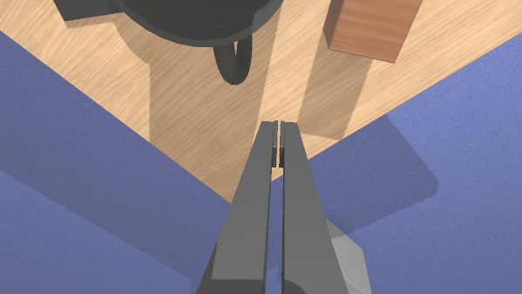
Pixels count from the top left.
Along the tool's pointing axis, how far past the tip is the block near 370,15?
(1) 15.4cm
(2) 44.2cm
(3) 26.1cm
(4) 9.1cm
4
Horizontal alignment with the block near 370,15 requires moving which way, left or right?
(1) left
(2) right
2
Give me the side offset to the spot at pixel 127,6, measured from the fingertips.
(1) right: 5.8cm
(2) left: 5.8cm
2
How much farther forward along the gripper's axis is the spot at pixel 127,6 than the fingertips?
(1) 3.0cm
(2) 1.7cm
1
